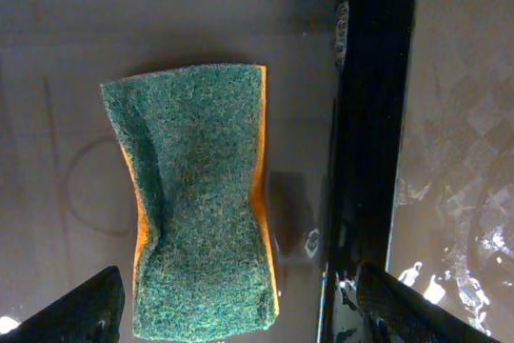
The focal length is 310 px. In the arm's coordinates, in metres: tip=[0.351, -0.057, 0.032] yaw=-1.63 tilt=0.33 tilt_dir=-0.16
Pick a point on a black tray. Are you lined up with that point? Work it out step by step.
Black tray: at (24, 143)
Going straight down, the gripper lands at: (238, 262)
Gap right in the picture ≈ -0.087 m
Gap up in the picture ≈ 0.041 m
Picture right, in the arm's axes = (cos(yaw), sin(yaw)) = (cos(-1.63), sin(-1.63)) = (-0.059, -0.998)
Picture up, in the arm's axes = (-sin(yaw), cos(yaw)) = (0.998, -0.059)
Move = gap right × picture right + gap up × picture up = -0.087 × (-0.059, -0.998) + 0.041 × (0.998, -0.059) = (0.046, 0.084) m
New position = tip + move = (0.351, -0.057) + (0.046, 0.084) = (0.397, 0.027) m
Length of the move = √(0.046² + 0.084²) = 0.096 m
Lined up (within 0.02 m)? 0.096 ≥ 0.02, so no
